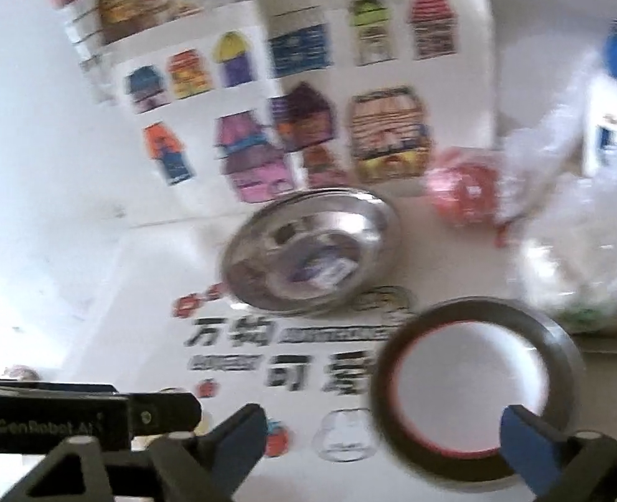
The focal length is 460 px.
Query: Tell me the distance from the camera to point column 309, row 132. (in centimeters) Roughly is fine.
Result: approximately 43 centimeters
Query: What distance separates point column 469, row 161 from the camera in centimeters? Roughly is fine.
Result: approximately 35 centimeters
Query: What's the camera's distance to point column 50, row 4 in centimeters? Roughly is fine.
Result: approximately 38 centimeters
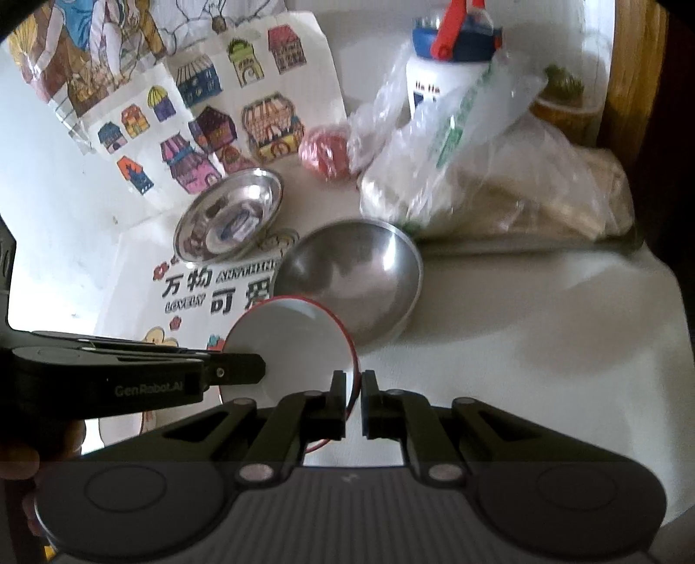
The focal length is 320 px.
Query: Tell me the distance from the camera to point column 551, row 263. (in centimeters) Roughly is fine.
Result: approximately 26 centimeters
Query: What distance separates point column 472, row 265 from the camera in centimeters? Roughly is fine.
Result: approximately 28 centimeters
Query: What's the camera's distance to point column 530, row 412 in centimeters? Roughly is fine.
Result: approximately 21 centimeters
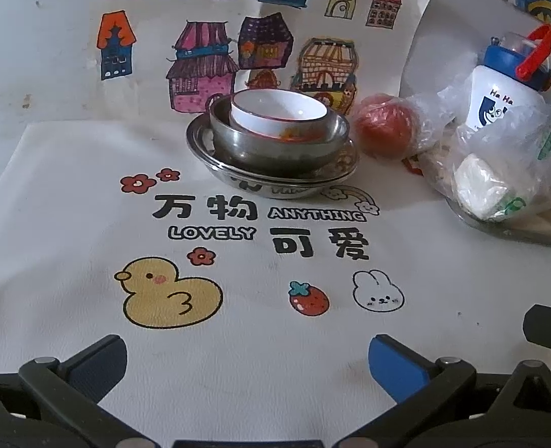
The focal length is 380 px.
Query: Tell me the distance from the camera to point column 301, row 272. (in centimeters) Roughly is fine.
Result: approximately 27 centimeters
Query: What distance separates point column 297, row 338 from the camera in centimeters? Roughly is fine.
Result: approximately 22 centimeters
Query: What's the camera's distance to point column 436, row 182 in centimeters? Roughly is fine.
Result: approximately 38 centimeters
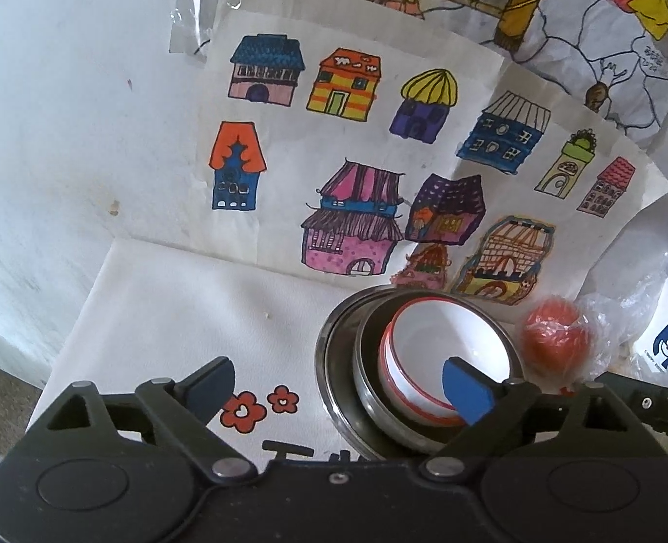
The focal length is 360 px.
Query: Tell me the distance from the camera to point column 599, row 62. (in centimeters) Roughly is fine.
Result: approximately 17 centimeters
Query: What distance separates point column 70, row 123 from the camera in centimeters? Roughly is fine.
Result: approximately 23 centimeters
Query: What's the camera's distance to point column 391, row 256 in centimeters? Roughly is fine.
Result: approximately 30 centimeters
